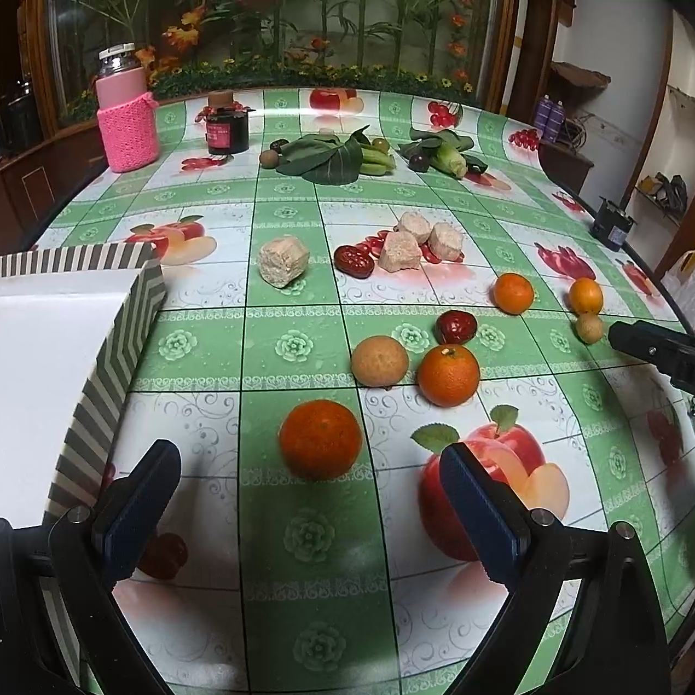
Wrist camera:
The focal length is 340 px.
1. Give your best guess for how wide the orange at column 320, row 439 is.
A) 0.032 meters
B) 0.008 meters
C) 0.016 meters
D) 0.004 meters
A
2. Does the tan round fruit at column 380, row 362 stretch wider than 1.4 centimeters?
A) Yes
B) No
A
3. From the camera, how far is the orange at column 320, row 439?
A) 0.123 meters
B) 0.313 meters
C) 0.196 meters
A
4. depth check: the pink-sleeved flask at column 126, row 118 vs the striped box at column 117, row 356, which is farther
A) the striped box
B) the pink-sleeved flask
B
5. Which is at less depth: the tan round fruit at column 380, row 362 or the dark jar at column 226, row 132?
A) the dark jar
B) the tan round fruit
B
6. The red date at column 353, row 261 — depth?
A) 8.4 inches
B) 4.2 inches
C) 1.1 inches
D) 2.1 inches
A
